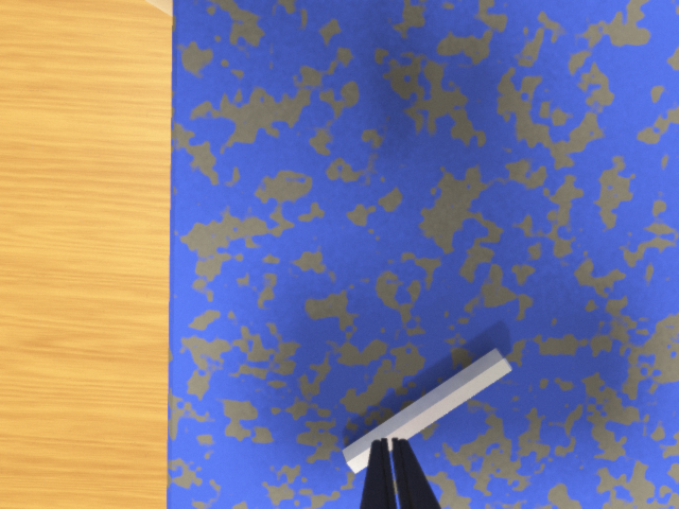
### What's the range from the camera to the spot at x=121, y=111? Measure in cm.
82.4

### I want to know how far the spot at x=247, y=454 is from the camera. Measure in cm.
20.2

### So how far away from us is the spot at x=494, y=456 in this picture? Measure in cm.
20.5

